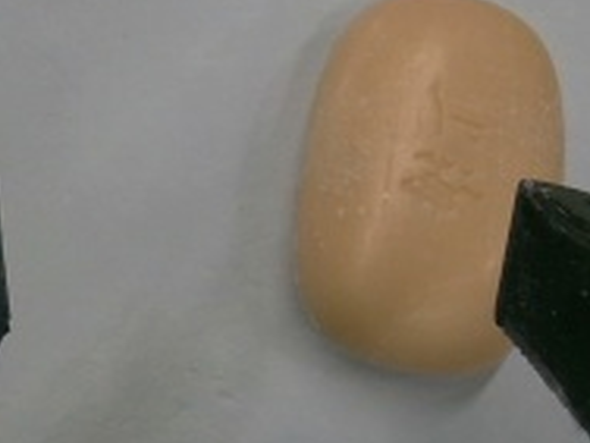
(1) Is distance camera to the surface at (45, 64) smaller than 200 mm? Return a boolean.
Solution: True
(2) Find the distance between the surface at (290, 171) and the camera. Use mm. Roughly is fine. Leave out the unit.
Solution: 174
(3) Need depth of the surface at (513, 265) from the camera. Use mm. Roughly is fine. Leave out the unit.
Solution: 106
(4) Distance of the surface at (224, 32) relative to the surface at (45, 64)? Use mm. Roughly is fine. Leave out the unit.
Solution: 48
